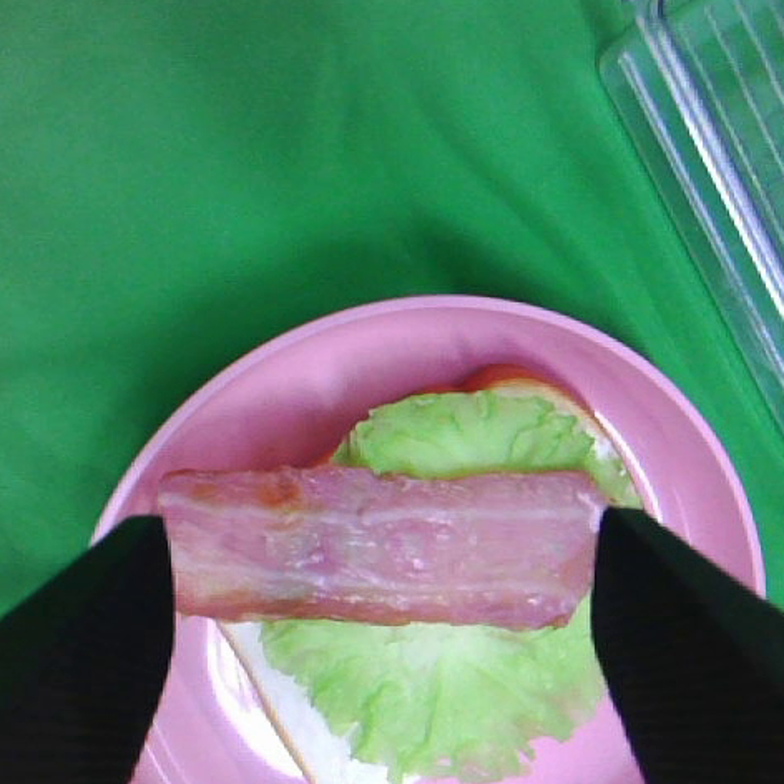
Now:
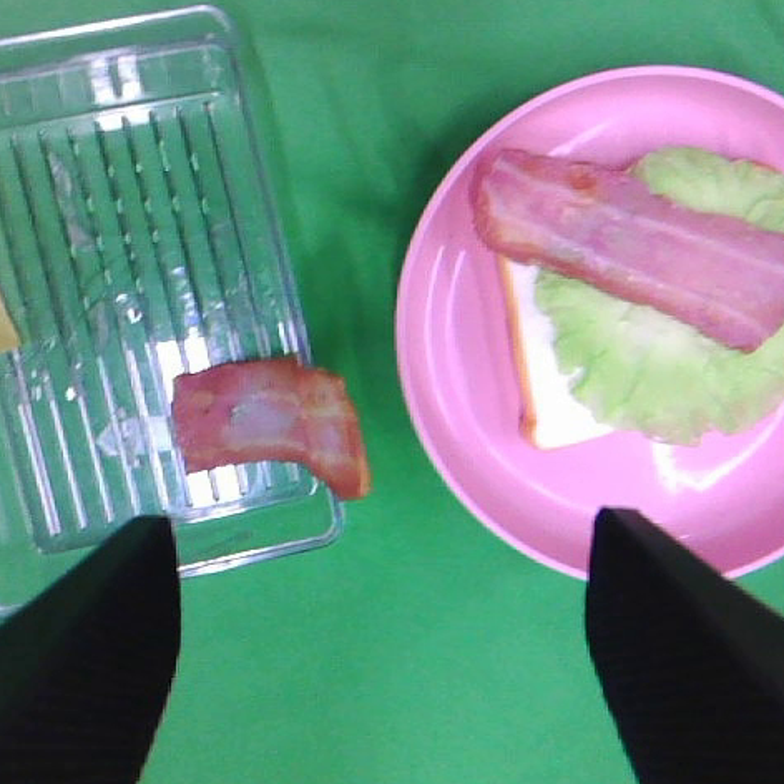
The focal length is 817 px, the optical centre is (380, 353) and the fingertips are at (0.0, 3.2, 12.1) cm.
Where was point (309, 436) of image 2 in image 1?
out of view
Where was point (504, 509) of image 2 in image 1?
out of view
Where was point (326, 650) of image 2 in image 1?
out of view
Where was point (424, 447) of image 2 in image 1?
out of view
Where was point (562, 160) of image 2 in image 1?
[245, 469]
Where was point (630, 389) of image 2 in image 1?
[427, 723]
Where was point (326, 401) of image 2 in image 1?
out of view
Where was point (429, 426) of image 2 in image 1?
out of view
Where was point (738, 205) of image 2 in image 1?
[493, 448]
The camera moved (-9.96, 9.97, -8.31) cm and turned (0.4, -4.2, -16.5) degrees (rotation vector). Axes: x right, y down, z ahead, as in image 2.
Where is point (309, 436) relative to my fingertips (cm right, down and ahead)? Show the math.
Match in image 1: out of view, so can't triangulate
Depth: about 29.5 cm
Right of the camera = (x - centre x) * depth / focal length = (309 - 380) * 29.5 / 817 = -2.6 cm
Down from the camera = (y - centre y) * depth / focal length = (436 - 353) * 29.5 / 817 = 3.0 cm
From the fingertips = (right, down, depth) - fingertips = (-2.6, 3.0, 29.5) - (0.0, 3.2, 12.1) = (-2.6, -0.2, 17.4) cm
Between the fingers? no
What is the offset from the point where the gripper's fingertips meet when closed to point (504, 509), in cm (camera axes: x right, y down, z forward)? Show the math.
Match in image 1: out of view, so can't triangulate
Depth: about 33.3 cm
Right of the camera = (x - centre x) * depth / focal length = (504 - 380) * 33.3 / 817 = 5.1 cm
Down from the camera = (y - centre y) * depth / focal length = (509 - 353) * 33.3 / 817 = 6.4 cm
From the fingertips = (right, down, depth) - fingertips = (5.1, 6.4, 33.3) - (0.0, 3.2, 12.1) = (5.1, 3.2, 21.2) cm
Between the fingers? no
